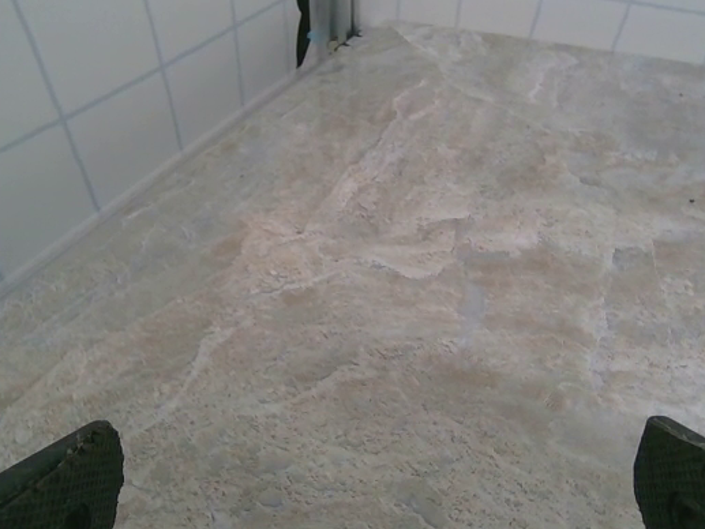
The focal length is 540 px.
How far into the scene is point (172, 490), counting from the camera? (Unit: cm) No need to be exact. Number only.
16
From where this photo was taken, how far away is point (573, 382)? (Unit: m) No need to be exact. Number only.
0.19
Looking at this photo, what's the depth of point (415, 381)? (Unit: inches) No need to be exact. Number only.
7
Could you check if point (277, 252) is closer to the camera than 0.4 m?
Yes.
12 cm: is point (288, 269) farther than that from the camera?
Yes.
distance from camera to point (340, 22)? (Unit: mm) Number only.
530
